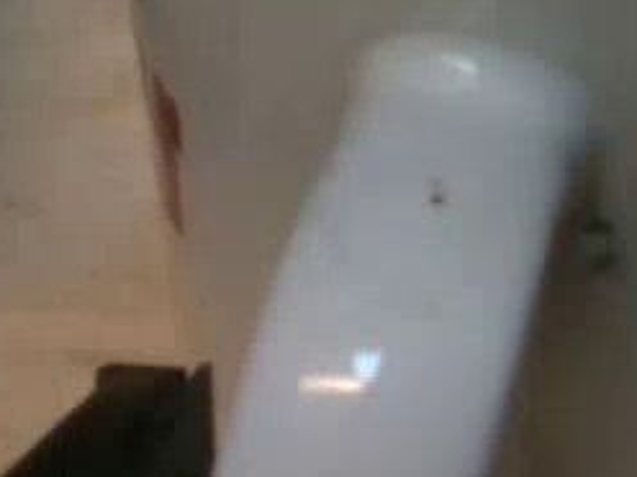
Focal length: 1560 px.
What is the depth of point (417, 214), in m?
0.10
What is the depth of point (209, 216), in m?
0.14
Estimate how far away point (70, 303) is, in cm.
18.9
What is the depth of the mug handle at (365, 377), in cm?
9.5
